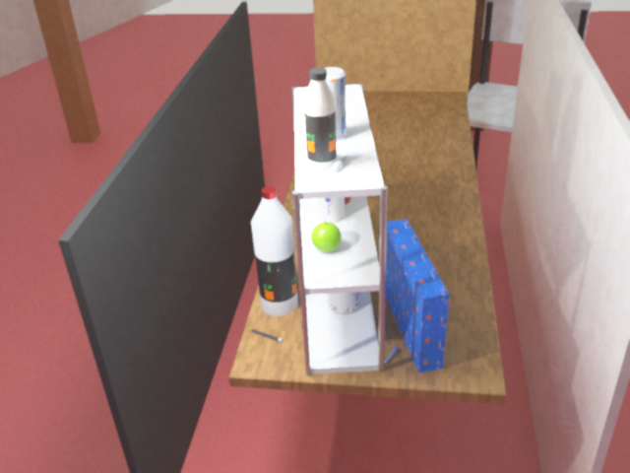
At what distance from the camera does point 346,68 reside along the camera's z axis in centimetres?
262.8

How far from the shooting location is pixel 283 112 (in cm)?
403.8

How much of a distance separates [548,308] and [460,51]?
1.093 meters

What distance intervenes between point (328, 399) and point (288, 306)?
2.314 ft

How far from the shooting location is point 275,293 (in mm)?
1544

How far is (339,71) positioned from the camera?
1.275m

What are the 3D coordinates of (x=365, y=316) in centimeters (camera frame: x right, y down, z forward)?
(11.4, 18.1, 154.3)

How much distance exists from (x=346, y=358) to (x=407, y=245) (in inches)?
10.59

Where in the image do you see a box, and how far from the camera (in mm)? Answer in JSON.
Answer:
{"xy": [415, 297], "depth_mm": 1352}

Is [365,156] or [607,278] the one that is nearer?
[365,156]

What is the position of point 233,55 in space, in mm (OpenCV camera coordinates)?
(-284, -631, 2390)

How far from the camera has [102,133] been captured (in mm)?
3909

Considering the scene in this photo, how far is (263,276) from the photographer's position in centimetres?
152.8

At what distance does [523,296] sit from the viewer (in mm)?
2319

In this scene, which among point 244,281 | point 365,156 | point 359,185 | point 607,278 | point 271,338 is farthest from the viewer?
point 244,281

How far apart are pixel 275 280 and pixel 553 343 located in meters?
0.811

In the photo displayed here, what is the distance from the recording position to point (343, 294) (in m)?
1.516

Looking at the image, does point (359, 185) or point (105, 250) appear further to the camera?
point (105, 250)
